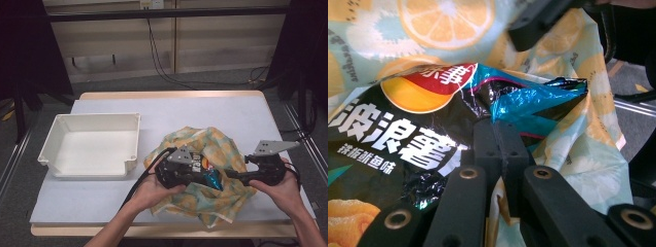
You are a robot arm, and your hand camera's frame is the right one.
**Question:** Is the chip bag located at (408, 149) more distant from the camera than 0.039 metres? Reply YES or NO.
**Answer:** YES

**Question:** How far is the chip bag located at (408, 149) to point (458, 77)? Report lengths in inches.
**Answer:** 2 inches

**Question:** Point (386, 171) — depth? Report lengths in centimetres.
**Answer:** 9 centimetres

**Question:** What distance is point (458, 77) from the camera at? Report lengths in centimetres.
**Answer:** 12 centimetres

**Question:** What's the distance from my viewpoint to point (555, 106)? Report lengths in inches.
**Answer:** 5 inches

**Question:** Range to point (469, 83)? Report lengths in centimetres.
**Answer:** 12 centimetres

